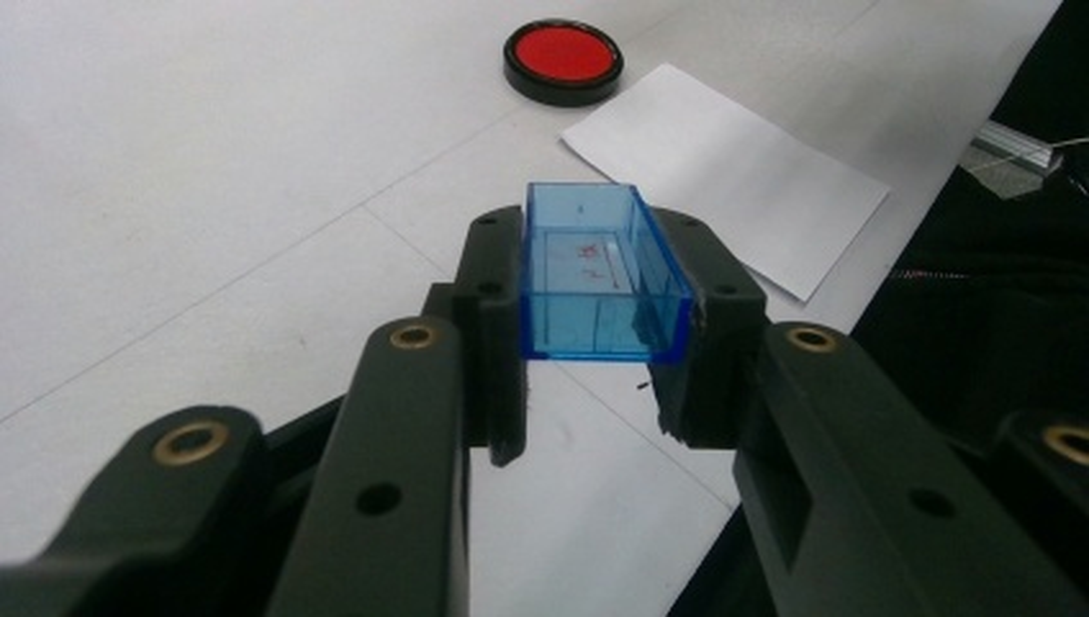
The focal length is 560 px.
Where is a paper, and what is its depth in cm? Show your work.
Location: (715, 165)
Opposite edges: (618, 98), (845, 245)
Size in the image = √((845 - 618)² + (245 - 98)²) = 270 px
Physical size ≈ 14.2 cm
Depth = focal length · physical size / size in the image = 560 · 14.2 / 270 = 29.5 cm
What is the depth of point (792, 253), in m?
0.259
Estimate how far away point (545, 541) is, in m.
0.179
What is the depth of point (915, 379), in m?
0.244
